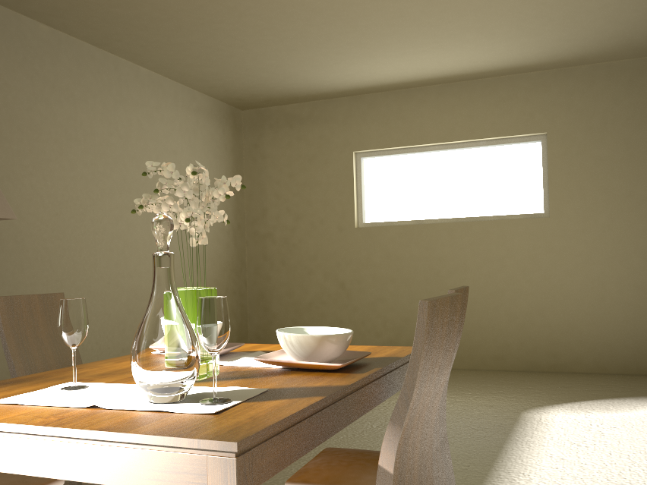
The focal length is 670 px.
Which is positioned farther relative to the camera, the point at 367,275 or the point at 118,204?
the point at 367,275

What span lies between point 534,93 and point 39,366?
18.7 ft

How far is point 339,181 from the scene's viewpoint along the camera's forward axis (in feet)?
24.7

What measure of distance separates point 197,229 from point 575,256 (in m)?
5.55

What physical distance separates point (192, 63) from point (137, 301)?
2.22 meters

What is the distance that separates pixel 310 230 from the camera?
765cm

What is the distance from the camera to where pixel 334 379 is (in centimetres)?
177

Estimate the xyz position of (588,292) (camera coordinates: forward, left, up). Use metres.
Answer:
(6.57, -2.56, -0.49)

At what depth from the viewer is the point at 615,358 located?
647cm

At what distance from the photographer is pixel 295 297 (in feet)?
25.2

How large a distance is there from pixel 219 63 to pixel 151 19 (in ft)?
3.85

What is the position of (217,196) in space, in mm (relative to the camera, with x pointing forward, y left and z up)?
(1820, 287, 125)

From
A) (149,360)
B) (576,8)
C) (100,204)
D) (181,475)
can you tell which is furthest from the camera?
(100,204)

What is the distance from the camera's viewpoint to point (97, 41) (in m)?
5.49

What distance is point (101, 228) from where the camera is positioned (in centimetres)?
557

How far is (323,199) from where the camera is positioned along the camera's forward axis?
24.9 feet

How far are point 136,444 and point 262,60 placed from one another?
5.31m

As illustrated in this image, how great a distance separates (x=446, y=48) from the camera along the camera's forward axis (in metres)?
5.99

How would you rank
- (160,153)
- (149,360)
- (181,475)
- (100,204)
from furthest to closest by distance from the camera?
(160,153) > (100,204) > (149,360) > (181,475)

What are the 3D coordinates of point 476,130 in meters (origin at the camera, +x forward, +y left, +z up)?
(7.01, -1.57, 1.16)

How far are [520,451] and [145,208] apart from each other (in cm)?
292

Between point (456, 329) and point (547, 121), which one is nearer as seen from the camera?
point (456, 329)

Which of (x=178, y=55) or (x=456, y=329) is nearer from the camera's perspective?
(x=456, y=329)
